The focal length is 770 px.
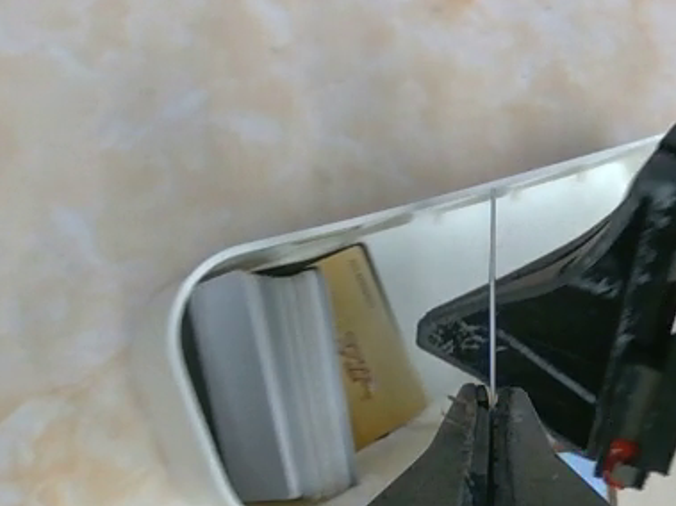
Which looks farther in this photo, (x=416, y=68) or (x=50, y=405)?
(x=416, y=68)

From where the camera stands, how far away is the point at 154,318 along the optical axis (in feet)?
1.009

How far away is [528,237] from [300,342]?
179mm

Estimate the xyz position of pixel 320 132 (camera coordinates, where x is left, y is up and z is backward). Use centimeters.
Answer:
(0.7, 5.7, -38.2)

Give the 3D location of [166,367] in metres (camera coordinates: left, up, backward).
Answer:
(0.055, -0.039, -0.269)

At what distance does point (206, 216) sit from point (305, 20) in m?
0.112

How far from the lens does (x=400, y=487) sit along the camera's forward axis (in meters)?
0.094

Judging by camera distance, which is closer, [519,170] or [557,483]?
[557,483]

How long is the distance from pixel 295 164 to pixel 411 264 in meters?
0.073

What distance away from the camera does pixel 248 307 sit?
0.985 feet

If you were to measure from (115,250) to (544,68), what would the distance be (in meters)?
0.269

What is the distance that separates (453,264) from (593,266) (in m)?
0.187

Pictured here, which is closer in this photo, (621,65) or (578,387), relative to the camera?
(578,387)

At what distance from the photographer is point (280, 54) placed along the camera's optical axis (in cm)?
38.0

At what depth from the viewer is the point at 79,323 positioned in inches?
12.61

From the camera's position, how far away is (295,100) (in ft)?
1.242

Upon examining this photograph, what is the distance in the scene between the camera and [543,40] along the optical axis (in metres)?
0.459

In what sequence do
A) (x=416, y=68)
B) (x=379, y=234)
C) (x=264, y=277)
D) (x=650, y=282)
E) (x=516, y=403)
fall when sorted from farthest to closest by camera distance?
1. (x=416, y=68)
2. (x=379, y=234)
3. (x=264, y=277)
4. (x=650, y=282)
5. (x=516, y=403)

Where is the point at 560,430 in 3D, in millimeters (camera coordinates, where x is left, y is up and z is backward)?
(-73, -59, -244)

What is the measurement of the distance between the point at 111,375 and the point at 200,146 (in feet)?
0.340

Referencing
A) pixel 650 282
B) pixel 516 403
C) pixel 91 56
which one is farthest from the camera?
pixel 91 56

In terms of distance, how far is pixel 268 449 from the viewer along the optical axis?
0.951 feet

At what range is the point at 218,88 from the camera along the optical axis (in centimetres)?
36.4
